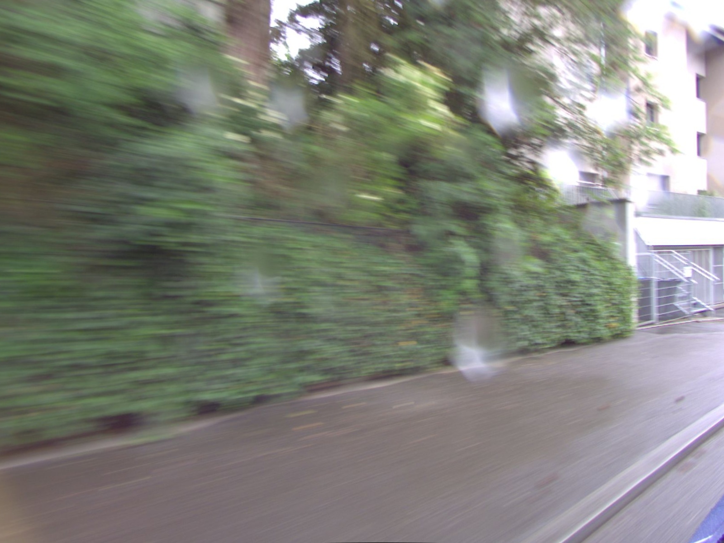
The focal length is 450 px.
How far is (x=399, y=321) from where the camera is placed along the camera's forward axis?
5.32m

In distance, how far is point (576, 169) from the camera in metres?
16.5

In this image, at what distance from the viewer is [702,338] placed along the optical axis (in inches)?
333

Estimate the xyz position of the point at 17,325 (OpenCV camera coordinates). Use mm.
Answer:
(-2297, 349, 3124)

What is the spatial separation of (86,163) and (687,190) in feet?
65.8

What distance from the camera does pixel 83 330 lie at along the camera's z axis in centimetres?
331

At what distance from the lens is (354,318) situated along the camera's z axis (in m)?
4.95

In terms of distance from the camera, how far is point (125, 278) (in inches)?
140

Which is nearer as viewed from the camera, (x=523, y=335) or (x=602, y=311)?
(x=523, y=335)

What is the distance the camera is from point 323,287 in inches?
185

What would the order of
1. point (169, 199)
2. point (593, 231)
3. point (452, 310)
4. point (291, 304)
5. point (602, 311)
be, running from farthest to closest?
point (593, 231) > point (602, 311) > point (452, 310) > point (291, 304) > point (169, 199)

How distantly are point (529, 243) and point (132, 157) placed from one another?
6.06 metres

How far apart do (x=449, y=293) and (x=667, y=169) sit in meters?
17.4

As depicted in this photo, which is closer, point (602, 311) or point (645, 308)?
point (602, 311)

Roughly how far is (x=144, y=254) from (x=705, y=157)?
2670 centimetres

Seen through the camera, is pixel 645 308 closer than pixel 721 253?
Yes

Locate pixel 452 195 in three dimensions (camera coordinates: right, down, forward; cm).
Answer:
(124, -100, 609)

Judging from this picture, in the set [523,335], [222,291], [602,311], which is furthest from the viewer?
[602,311]

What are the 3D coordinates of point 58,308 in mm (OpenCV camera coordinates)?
(-2189, 255, 3357)

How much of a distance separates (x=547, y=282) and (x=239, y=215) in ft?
16.4

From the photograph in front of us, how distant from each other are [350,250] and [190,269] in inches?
74.2

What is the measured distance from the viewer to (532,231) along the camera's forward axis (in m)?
8.40

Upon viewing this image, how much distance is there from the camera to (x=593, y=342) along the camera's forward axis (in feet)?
26.1
